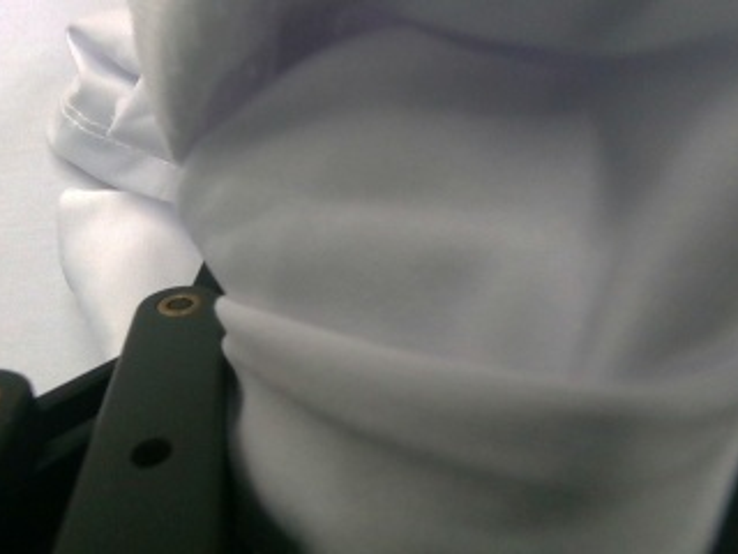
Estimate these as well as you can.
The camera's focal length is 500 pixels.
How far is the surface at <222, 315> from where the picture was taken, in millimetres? 74
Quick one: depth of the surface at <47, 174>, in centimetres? 13.2
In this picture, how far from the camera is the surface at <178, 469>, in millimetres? 49
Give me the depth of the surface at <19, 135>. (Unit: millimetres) 134
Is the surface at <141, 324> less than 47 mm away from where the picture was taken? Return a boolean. false
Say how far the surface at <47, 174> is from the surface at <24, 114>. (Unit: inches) 0.8
